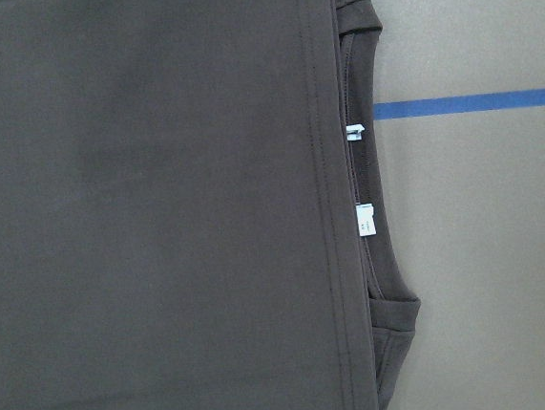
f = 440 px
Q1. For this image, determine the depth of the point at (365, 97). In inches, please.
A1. 10.5

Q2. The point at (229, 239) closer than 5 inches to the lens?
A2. no

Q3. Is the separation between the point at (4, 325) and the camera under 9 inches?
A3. no

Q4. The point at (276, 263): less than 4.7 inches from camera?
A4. no

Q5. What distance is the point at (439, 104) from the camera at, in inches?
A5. 10.5

